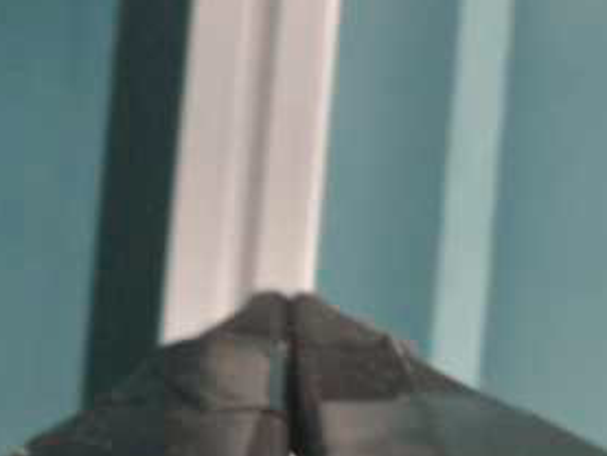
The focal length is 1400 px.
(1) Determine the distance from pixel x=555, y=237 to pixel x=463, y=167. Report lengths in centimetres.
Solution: Approx. 2.8 cm
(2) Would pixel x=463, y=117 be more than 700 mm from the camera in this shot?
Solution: No
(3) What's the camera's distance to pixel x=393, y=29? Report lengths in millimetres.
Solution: Approx. 333 mm
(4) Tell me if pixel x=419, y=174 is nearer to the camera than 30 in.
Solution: Yes
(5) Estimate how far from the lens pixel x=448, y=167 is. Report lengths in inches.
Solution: Approx. 13.0 in
